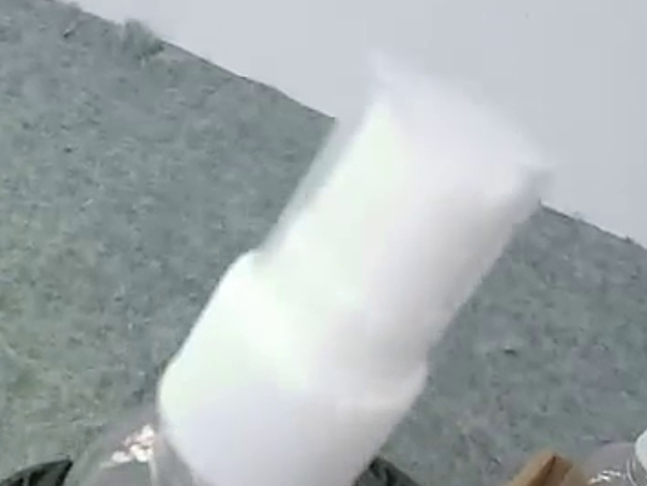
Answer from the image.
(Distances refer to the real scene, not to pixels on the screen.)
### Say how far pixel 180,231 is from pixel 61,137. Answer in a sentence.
That's roughly 0.113 m.

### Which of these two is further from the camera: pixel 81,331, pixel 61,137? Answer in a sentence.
It would be pixel 61,137.

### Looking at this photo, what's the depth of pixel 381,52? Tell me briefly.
Looks like 0.612 m.

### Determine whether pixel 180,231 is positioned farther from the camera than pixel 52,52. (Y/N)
N.

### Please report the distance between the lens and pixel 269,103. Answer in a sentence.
It's roughly 0.604 m from the lens.

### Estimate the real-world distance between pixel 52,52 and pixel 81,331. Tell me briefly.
Straight line: 0.273 m.

